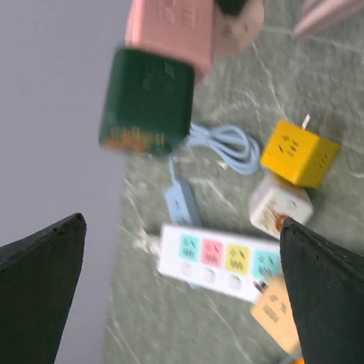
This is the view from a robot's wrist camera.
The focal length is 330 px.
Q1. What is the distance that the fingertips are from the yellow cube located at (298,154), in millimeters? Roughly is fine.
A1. The yellow cube located at (298,154) is located 254 millimetres from the end effector's fingertips.

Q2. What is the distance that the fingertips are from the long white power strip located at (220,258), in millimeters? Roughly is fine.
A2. The long white power strip located at (220,258) is located 311 millimetres from the end effector's fingertips.

